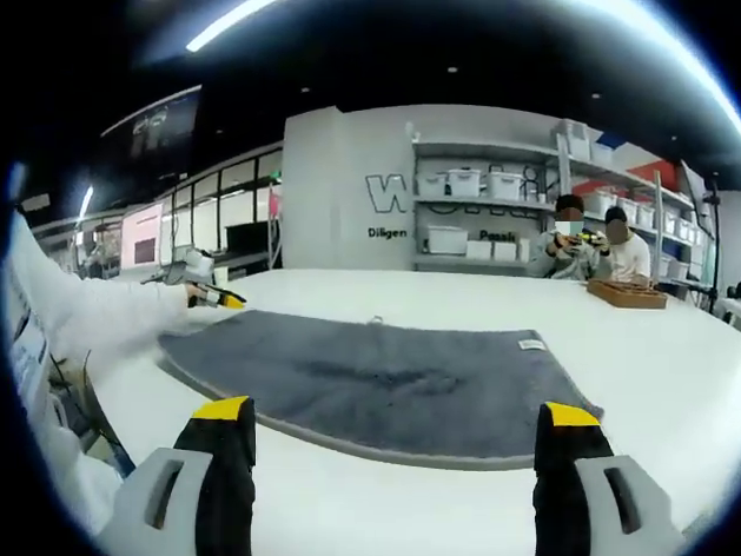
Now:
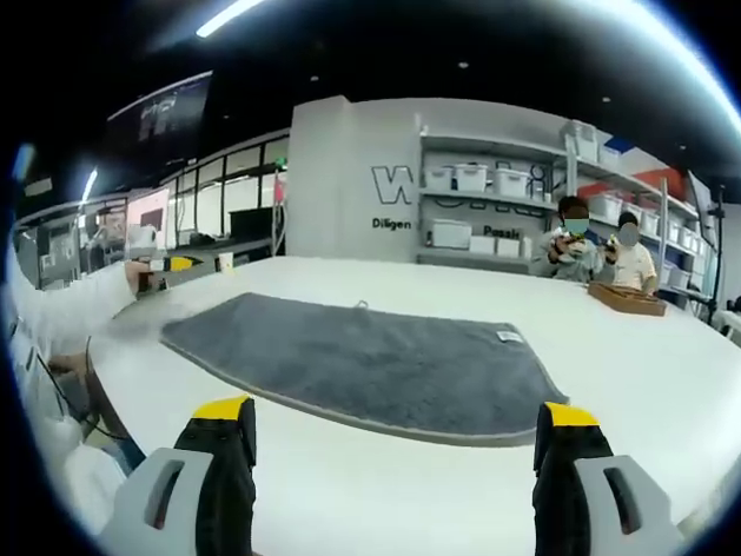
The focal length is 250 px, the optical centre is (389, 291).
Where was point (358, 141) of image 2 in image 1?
[351, 152]
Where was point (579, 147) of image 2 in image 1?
[570, 146]
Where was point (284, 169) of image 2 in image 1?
[278, 182]
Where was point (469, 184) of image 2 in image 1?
[463, 189]
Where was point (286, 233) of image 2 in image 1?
[282, 246]
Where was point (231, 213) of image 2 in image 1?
[227, 228]
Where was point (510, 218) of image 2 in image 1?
[506, 221]
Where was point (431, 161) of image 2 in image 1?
[425, 168]
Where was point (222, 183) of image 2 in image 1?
[217, 198]
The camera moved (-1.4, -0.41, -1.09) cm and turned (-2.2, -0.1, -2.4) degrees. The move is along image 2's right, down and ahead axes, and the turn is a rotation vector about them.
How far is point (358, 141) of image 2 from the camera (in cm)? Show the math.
Match in image 1: (351, 152)
Lens distortion: too large to triangulate
Estimated depth ≈ 261.8 cm
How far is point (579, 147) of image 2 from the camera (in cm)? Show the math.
Match in image 1: (570, 146)
Lens distortion: too large to triangulate
Estimated depth ≈ 161.6 cm
